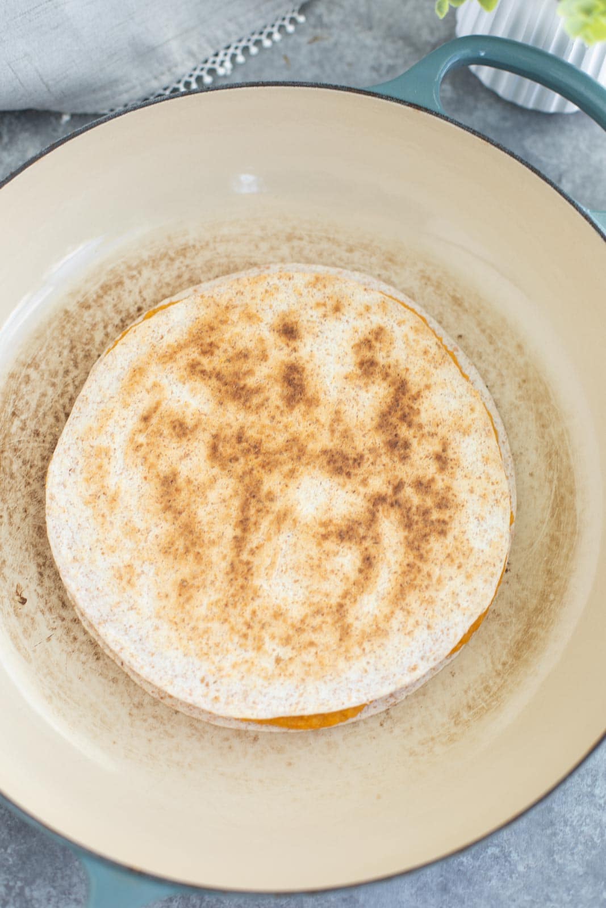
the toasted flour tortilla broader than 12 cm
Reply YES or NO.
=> YES
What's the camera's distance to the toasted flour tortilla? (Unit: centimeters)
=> 43.1
